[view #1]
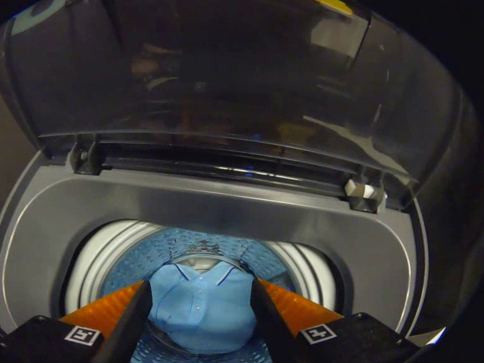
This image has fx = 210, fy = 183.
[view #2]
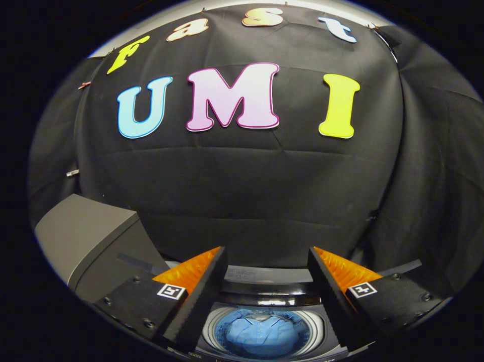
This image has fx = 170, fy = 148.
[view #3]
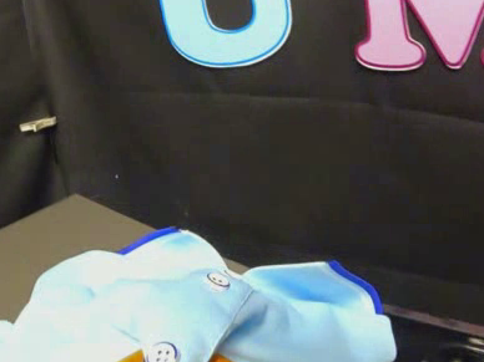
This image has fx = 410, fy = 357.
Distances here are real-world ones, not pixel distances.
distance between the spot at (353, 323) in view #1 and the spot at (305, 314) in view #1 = 32 mm
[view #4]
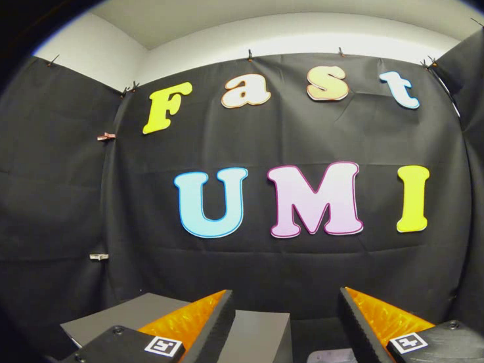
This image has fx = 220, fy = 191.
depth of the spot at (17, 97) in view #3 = 1060 mm
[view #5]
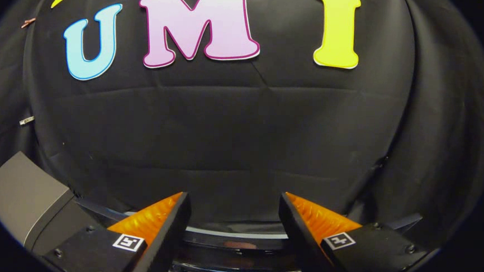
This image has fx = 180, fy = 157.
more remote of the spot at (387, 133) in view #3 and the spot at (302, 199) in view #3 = the spot at (302, 199) in view #3
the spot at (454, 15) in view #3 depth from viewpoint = 513 mm
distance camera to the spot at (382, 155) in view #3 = 702 mm
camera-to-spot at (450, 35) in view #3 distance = 532 mm
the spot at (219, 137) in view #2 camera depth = 596 mm
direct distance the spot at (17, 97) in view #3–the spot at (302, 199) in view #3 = 878 mm
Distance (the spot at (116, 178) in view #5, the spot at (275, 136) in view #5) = 754 mm
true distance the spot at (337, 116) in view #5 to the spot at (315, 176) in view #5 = 267 mm
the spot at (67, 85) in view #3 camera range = 1073 mm
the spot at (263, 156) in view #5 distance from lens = 598 mm
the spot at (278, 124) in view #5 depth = 538 mm
